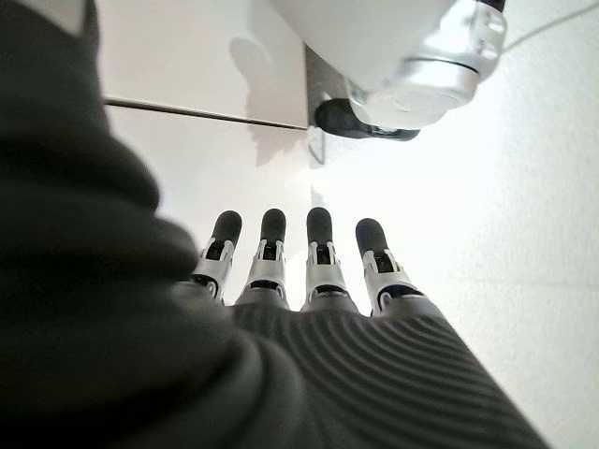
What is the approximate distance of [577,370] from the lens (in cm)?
50.9

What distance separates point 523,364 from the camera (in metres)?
0.539

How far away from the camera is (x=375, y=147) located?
53.7 centimetres

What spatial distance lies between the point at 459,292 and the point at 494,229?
0.136 metres

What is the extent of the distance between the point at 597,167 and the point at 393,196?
30.6 centimetres

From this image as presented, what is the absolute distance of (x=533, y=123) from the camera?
1.467 feet

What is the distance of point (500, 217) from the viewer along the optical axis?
49.7cm

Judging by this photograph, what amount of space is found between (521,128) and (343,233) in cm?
34.1

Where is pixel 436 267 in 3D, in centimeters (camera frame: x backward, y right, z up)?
(-55.2, 31.8, -8.1)

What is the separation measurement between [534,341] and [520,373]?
0.248ft

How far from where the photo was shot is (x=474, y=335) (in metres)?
0.559

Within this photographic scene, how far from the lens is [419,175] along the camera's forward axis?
52.3 cm

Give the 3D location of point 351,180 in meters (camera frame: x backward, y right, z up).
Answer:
(-0.566, 0.154, 0.093)

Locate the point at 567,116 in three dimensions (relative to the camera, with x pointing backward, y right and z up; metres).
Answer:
(-0.431, 0.460, 0.172)

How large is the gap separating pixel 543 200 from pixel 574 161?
7.3 centimetres

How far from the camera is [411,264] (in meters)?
0.568

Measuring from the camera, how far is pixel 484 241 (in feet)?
1.687

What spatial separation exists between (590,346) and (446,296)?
0.255m
